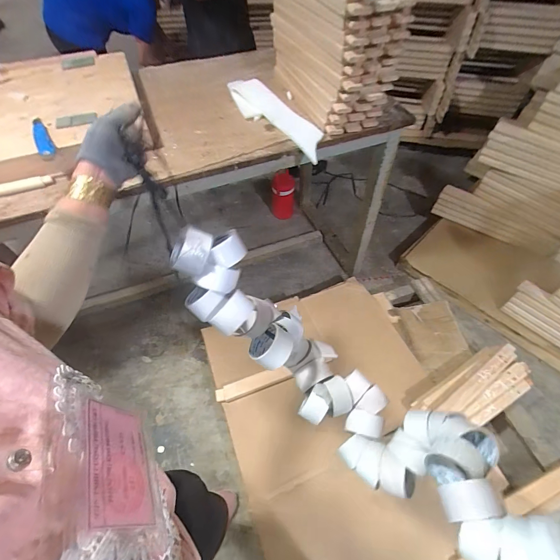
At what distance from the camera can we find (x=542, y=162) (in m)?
1.39

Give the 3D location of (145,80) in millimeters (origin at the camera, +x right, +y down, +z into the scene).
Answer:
(-483, -713, 1106)

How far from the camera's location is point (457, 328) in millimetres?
1317

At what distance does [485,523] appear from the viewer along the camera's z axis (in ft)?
1.44

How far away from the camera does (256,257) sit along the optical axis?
5.341 ft

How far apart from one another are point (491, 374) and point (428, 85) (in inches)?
83.02

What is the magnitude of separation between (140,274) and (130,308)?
0.19 metres

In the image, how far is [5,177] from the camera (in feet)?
2.37

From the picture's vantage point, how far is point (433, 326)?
1.31 meters

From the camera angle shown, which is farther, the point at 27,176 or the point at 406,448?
the point at 27,176

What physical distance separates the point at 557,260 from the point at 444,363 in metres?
0.55

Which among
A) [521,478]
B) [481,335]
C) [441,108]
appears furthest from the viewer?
[441,108]

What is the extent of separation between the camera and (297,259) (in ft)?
5.43

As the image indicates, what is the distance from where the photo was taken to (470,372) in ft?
3.58

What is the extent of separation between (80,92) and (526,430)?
71.28 inches

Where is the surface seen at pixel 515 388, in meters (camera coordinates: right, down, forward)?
(0.838, 0.387, 1.100)

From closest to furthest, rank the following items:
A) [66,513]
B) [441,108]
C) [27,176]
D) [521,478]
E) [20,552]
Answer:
[20,552] → [66,513] → [27,176] → [521,478] → [441,108]

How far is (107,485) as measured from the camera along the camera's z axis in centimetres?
18.6

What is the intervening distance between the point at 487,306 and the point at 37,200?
5.616ft

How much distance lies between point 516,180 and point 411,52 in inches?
42.79

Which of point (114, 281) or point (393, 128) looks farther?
point (114, 281)

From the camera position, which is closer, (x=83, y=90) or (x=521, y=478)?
(x=83, y=90)

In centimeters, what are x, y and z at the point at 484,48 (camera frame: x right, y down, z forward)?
(138.9, -156.7, 209.6)
